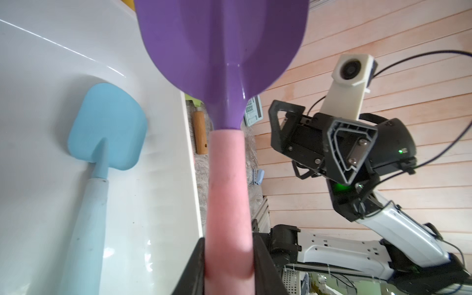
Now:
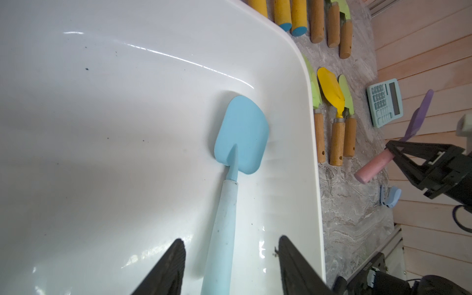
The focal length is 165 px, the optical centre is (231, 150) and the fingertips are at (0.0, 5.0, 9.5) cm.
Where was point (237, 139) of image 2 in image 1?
[105, 133]
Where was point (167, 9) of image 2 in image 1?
out of view
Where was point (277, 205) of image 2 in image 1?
[160, 197]
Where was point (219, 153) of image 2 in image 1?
[77, 148]
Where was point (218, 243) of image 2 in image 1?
[78, 252]
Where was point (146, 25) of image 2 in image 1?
out of view
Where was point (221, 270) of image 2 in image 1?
[86, 280]
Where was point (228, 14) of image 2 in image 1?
out of view
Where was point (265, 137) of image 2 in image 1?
[143, 130]
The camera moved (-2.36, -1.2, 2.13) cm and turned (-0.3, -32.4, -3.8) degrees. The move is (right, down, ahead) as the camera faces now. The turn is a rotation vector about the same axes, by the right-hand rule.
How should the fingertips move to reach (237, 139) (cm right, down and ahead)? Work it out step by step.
Match in image 1: (105, 133)
Lens distortion: small
With the camera's turn undone = (105, 133) rotated by (0.3, 32.4, 3.8) degrees = (218, 132)
Parallax in x = 218 - 237 = -19 px
Pixels from centre = 218 - 231 = -13 px
Depth = (focal length * move right - pixels from centre * move ahead) / parallax = (165 * (-2.36) - (-13) * 2.13) / (-19) = (-389.4 - (-27.69)) / (-19) = -361.71 / (-19) = 19.0 cm
Right of the camera = (x - centre x) * depth / focal length = (237 - 231) * 19.0 / 165 = 0.7 cm
Down from the camera = (y - centre y) * depth / focal length = (139 - 150) * 19.0 / 165 = -1.3 cm
From the fingertips = (right, down, depth) - fingertips = (0.7, -1.3, 19.0) - (0.0, 5.0, 9.5) = (0.7, -6.3, 9.5) cm
Between the fingers? no
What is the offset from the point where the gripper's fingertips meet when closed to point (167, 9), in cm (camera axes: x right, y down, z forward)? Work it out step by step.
Match in image 1: out of view, so can't triangulate
Estimated depth: about 12.6 cm
Right of the camera: about -4.9 cm
Down from the camera: about -10.1 cm
From the fingertips = (right, down, depth) - fingertips = (-4.9, -10.1, 12.6) - (0.0, 5.0, 9.5) = (-4.9, -15.1, 3.1) cm
Between the fingers? no
